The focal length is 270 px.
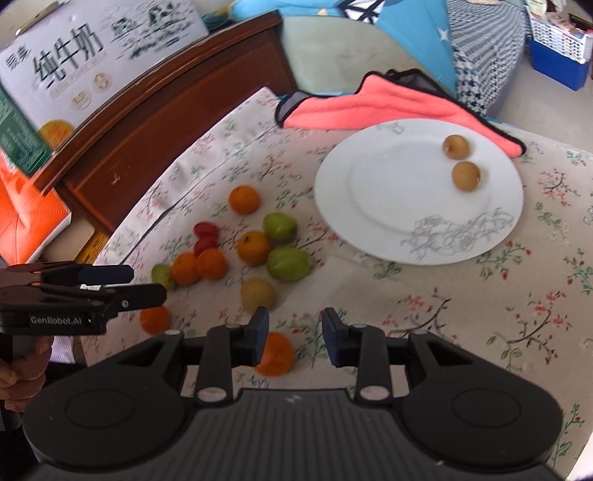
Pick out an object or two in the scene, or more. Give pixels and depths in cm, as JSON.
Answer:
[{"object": "brown fruit", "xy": [258, 294], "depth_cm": 20.7}, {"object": "white plate", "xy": [389, 192], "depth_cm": 24.3}, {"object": "pink cloth", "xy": [371, 106], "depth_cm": 31.3}, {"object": "orange", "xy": [276, 355], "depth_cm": 17.1}, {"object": "dark wooden cabinet", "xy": [167, 122], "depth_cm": 35.9}]

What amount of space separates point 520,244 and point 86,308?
0.317 meters

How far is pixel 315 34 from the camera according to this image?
36.7cm

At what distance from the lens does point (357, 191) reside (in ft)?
0.838

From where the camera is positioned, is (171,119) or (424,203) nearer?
(424,203)

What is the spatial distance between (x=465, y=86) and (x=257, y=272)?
17.28 inches

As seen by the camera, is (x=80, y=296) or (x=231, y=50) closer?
(x=80, y=296)

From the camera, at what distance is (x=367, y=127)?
323mm

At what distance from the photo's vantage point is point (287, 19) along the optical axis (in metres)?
0.371

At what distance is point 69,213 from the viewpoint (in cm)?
35.9

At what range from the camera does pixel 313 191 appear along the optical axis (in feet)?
0.936

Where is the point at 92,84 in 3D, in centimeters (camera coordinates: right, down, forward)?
(-28.7, -23.7, 26.3)

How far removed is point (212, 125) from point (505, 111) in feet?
3.404

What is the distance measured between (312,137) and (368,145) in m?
0.096

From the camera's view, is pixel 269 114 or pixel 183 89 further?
pixel 269 114

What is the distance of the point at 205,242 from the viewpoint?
27.2 cm

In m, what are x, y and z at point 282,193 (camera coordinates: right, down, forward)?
(-0.011, -0.059, 0.293)

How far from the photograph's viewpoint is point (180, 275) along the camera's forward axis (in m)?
0.254
